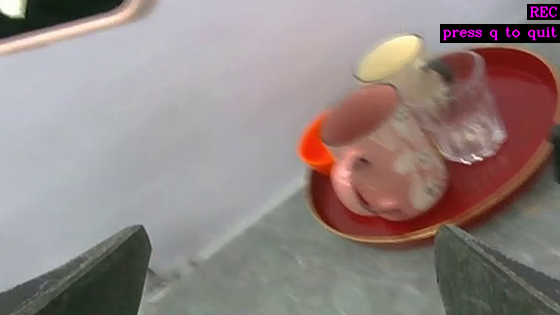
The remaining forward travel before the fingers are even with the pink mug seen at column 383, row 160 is 22cm.
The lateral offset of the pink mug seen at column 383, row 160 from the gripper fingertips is 8cm to the right.
